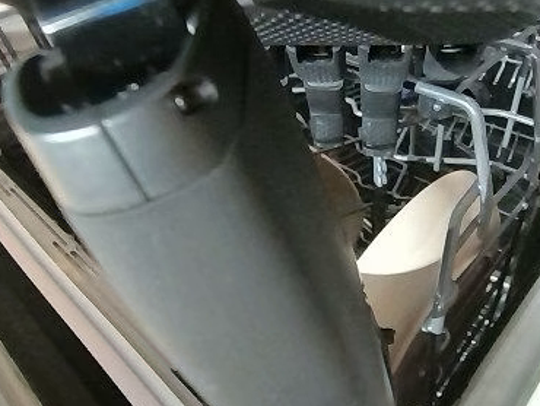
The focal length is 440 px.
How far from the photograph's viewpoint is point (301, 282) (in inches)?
2.69

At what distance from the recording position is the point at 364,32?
0.073m

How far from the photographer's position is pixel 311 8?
0.203ft

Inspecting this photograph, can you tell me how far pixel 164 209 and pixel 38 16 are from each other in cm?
2.6

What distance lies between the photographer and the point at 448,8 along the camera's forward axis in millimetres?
61

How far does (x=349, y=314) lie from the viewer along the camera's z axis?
7.7cm

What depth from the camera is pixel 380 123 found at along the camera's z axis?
0.150 meters

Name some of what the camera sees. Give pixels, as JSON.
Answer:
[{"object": "rack", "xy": [521, 95]}, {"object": "plate", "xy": [413, 247]}]

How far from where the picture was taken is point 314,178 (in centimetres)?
7.0

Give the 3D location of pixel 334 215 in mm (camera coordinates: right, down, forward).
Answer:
(11, 2, 74)

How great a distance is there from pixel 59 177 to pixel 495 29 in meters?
0.066

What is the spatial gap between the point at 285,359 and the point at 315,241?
0.021 m

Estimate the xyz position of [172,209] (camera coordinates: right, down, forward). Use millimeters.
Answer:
(-12, 1, 57)

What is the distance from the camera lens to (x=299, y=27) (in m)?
0.077
